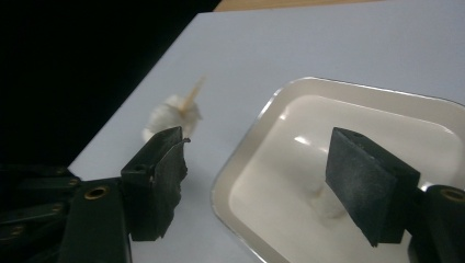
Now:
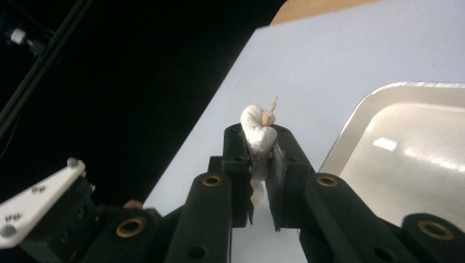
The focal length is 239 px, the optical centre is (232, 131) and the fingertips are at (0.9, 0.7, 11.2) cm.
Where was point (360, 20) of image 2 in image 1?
[291, 19]
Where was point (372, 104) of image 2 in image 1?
[288, 94]
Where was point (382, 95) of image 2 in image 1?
[297, 87]
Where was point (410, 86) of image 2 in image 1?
[319, 80]
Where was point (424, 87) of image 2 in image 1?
[331, 82]
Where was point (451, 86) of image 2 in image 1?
[347, 83]
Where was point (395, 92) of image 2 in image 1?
[307, 84]
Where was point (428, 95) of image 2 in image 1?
[333, 90]
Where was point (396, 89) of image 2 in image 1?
[308, 82]
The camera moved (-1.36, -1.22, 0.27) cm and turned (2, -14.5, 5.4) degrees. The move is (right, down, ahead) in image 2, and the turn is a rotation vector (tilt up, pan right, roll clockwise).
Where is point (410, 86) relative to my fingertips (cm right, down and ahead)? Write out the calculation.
Match in image 1: (319, 80)
Lens distortion: small
With the camera's turn undone = (319, 80) rotated by (-2, 14.5, -5.4) degrees = (389, 70)
Shift in x = 389 - 410 = -21 px
Pixels from centre = 389 - 232 = 157 px
Depth = (focal length * move right - pixels from centre * move ahead) / shift = (239 * (-1.36) - 157 * 0.27) / (-21) = (-325.04 - 42.39) / (-21) = -367.43 / (-21) = 17.5 cm
Right of the camera ~ 13.2 cm
Down from the camera ~ -3.4 cm
Offset = (right, down, depth) - fingertips = (13.2, -3.4, 17.5) - (0.9, 0.7, 11.2) = (12.3, -4.1, 6.3) cm
Between the fingers? no
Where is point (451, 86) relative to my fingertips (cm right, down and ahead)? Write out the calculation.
Match in image 1: (347, 83)
Lens distortion: small
With the camera's turn undone = (347, 83) rotated by (-2, 14.5, -5.4) degrees = (426, 69)
Shift in x = 426 - 451 = -25 px
Pixels from centre = 426 - 232 = 194 px
Depth = (focal length * move right - pixels from centre * move ahead) / shift = (239 * (-1.36) - 194 * 0.27) / (-25) = (-325.04 - 52.38) / (-25) = -377.42 / (-25) = 15.1 cm
Right of the camera ~ 14.0 cm
Down from the camera ~ -2.9 cm
Offset = (right, down, depth) - fingertips = (14.0, -2.9, 15.1) - (0.9, 0.7, 11.2) = (13.1, -3.6, 3.9) cm
Between the fingers? no
